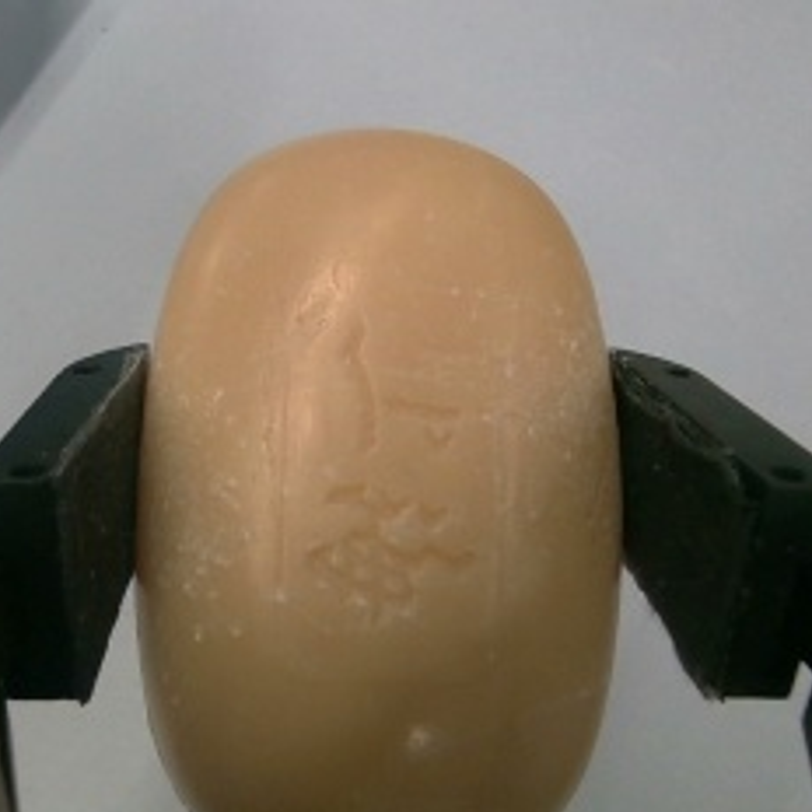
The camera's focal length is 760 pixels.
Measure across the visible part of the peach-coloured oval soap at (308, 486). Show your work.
Real span ≈ 5.7 cm
Edge pixels: (141, 486), (617, 486)
Span in pixels = 617 - 141 = 476 px
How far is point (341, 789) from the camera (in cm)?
7.8
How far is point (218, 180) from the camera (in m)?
0.19
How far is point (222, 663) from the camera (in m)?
0.08
